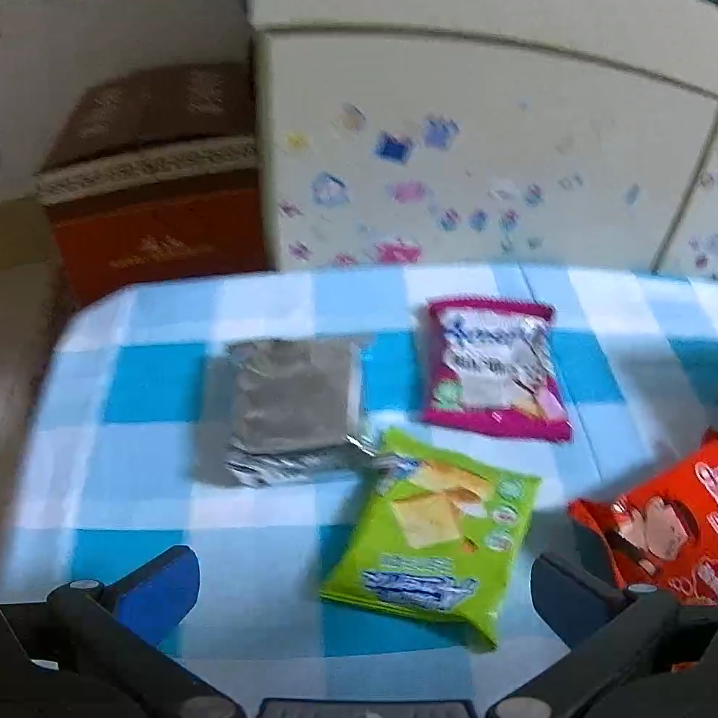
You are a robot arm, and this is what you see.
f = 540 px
Input: If the pink packet seen at <489, 366> were knocked directly away from the silver foil packet seen at <284, 409>, would it slide toward the right or left edge of the picture?
Output: right
Input: To slide the silver foil packet seen at <284, 409> until it touches the green cracker packet seen at <433, 532>, which way, left or right, must the silver foil packet seen at <284, 409> be pushed as seen in the image?
Output: right
